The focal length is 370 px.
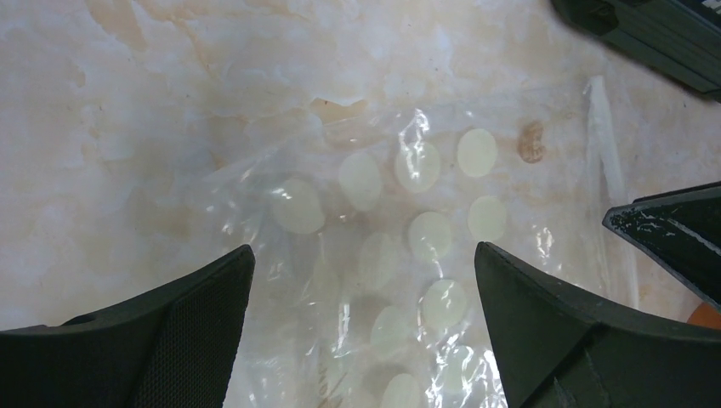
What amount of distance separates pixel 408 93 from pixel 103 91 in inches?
5.86

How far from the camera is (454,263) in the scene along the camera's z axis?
222mm

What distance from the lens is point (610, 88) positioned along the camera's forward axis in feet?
0.852

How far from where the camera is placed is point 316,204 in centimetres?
19.3

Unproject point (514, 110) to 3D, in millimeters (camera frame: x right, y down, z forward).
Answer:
(94, -59, 233)

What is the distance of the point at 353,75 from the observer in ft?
0.648

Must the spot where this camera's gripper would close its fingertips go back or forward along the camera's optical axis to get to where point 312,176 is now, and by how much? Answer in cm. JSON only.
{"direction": "forward", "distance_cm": 4.3}

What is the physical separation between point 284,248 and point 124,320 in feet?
0.397

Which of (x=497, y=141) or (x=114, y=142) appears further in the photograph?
(x=497, y=141)

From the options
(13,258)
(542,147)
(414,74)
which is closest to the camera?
(13,258)

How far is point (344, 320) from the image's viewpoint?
200 millimetres

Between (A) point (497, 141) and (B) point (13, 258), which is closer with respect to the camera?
(B) point (13, 258)

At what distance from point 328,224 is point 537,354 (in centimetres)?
12.4

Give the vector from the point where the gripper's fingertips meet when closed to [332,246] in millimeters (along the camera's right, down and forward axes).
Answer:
(-18, 4, 48)

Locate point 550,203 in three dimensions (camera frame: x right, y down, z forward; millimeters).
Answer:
(123, 0, 245)

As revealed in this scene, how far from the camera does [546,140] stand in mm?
242

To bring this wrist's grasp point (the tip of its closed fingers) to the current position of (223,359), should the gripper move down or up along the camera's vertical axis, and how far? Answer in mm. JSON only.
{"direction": "down", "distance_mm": 29}

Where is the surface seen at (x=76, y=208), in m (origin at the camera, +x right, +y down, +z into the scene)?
(-0.127, 0.002, 0.159)

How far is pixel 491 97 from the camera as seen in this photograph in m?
0.227

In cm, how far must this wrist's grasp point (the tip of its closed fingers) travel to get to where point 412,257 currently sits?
7.0

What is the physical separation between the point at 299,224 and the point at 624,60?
0.260 metres

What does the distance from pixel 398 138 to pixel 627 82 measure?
7.44 inches

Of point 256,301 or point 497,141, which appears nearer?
point 256,301

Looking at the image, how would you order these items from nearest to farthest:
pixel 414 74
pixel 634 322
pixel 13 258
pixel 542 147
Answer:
pixel 634 322 < pixel 13 258 < pixel 414 74 < pixel 542 147

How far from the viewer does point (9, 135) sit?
0.150 m

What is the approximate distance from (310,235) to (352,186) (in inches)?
1.35

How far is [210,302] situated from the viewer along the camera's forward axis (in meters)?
0.102
